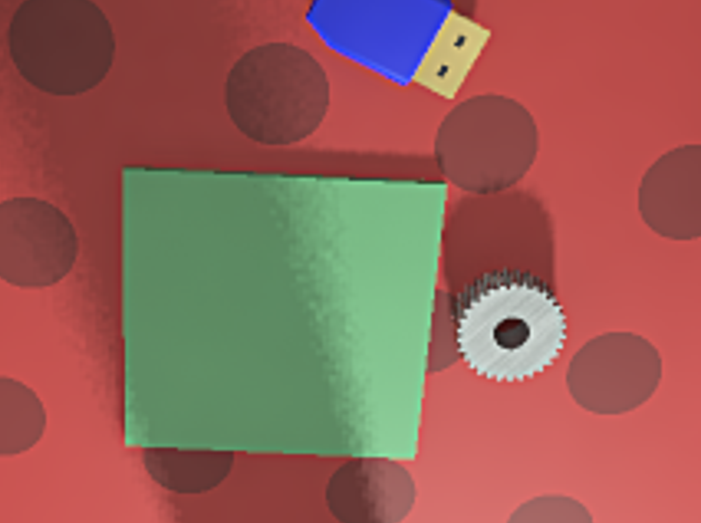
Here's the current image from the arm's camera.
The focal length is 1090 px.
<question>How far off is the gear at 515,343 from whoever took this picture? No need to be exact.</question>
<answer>226 millimeters from the camera.</answer>
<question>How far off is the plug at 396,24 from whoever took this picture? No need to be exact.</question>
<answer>197 millimeters from the camera.</answer>
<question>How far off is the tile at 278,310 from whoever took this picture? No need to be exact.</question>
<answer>224 millimeters from the camera.</answer>
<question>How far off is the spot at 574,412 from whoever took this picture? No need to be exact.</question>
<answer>240 millimeters from the camera.</answer>
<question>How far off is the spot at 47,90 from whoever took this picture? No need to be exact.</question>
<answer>206 millimeters from the camera.</answer>
